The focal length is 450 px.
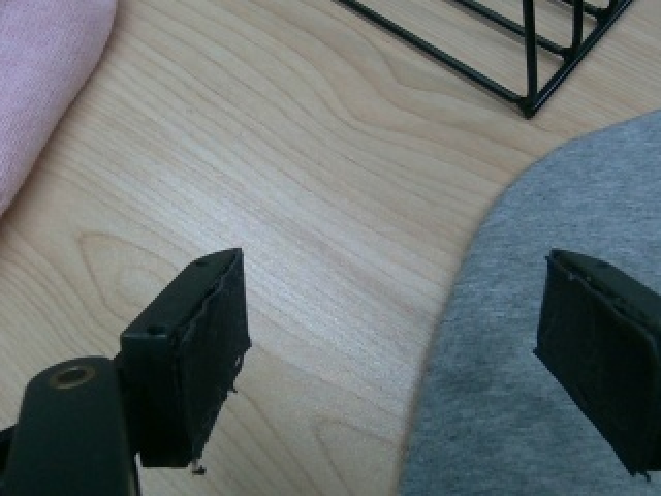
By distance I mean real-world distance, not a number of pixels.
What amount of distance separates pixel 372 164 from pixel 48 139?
0.119 m

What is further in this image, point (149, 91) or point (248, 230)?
point (149, 91)

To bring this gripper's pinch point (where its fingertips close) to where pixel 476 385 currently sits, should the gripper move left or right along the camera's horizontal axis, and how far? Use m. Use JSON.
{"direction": "right", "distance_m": 0.026}

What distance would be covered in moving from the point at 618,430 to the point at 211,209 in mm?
127

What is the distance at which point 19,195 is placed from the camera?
159mm

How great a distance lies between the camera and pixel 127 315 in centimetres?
13.9

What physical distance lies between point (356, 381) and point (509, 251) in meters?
0.061

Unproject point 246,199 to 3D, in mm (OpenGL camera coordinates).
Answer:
(-28, 17, -154)

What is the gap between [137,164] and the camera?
0.531 ft

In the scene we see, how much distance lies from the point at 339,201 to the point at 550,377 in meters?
0.084

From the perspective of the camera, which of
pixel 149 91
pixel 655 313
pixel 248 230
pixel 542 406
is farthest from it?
pixel 149 91

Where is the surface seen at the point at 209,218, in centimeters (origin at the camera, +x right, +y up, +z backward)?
(-4.0, 1.0, -15.2)

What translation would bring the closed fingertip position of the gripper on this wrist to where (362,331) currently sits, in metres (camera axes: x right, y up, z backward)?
(-0.005, -0.016, -0.022)

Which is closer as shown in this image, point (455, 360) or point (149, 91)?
point (455, 360)

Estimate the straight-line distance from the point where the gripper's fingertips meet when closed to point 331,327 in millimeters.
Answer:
31

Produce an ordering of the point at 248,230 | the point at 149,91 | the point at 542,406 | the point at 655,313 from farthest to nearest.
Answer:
the point at 149,91, the point at 248,230, the point at 542,406, the point at 655,313

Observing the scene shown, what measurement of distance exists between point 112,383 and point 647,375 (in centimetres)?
7.8

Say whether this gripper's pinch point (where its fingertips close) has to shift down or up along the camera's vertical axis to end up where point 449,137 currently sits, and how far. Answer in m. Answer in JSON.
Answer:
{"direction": "up", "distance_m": 0.049}

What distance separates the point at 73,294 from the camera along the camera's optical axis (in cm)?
14.2

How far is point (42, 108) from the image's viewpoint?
17.4 centimetres

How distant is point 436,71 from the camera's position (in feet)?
0.575

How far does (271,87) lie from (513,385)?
0.443 feet

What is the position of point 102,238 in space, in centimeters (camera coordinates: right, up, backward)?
(-7.4, 0.3, -15.0)

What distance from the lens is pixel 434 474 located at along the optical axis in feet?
0.376

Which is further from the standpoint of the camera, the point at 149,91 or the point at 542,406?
the point at 149,91

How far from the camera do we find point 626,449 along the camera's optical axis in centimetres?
6.9

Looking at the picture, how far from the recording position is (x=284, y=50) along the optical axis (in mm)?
183
